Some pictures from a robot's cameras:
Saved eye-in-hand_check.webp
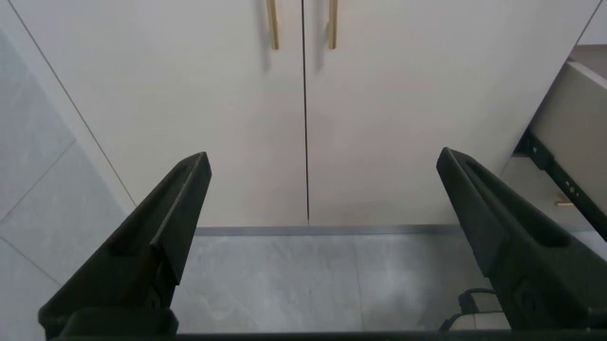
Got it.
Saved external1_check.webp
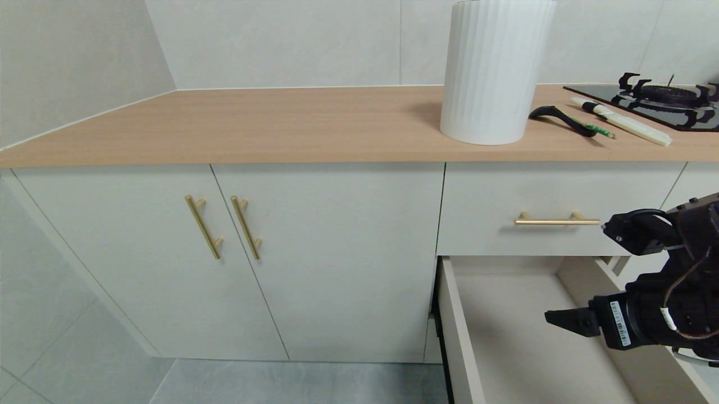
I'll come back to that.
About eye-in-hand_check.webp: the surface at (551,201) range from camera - 0.64 metres
